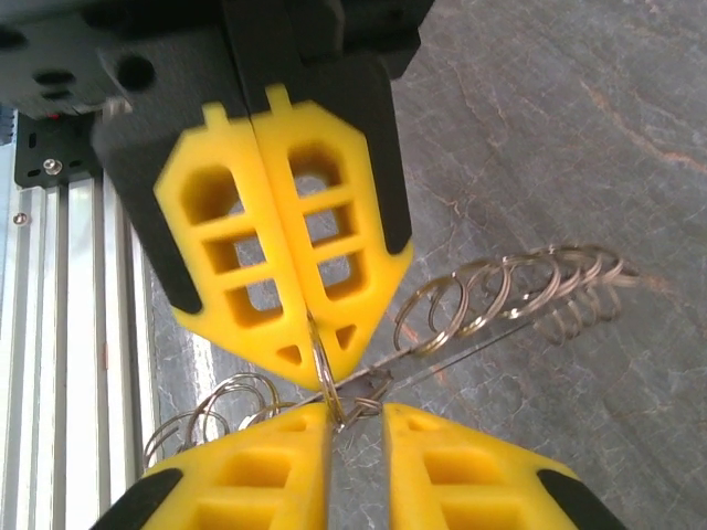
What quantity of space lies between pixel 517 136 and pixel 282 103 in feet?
1.070

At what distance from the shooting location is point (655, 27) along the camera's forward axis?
39.2 cm

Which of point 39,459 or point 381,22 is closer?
point 381,22

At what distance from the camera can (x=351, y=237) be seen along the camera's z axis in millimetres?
88

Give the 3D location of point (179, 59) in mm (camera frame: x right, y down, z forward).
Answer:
(-29, -33, 70)

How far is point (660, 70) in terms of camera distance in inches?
14.72

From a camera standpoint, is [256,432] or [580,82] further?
[580,82]

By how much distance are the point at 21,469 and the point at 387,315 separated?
0.264 m

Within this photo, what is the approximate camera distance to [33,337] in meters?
0.316

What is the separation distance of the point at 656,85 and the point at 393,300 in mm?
298

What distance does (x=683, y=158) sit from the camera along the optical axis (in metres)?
0.341

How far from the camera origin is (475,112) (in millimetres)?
368

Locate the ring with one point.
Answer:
(324,359)

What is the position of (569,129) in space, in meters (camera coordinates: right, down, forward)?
(0.176, -0.109, 0.356)

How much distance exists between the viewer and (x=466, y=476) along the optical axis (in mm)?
73

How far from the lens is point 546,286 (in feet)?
1.009

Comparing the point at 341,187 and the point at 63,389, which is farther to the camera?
the point at 63,389
